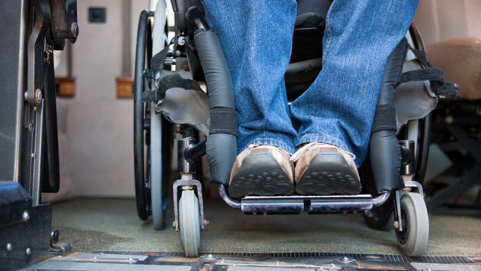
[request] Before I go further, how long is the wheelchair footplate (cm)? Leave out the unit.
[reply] 30.2
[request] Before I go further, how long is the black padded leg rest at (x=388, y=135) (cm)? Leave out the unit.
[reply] 30.7
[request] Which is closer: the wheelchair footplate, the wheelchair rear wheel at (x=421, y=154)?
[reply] wheelchair footplate
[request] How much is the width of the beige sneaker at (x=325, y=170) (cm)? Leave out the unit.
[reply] 9.3
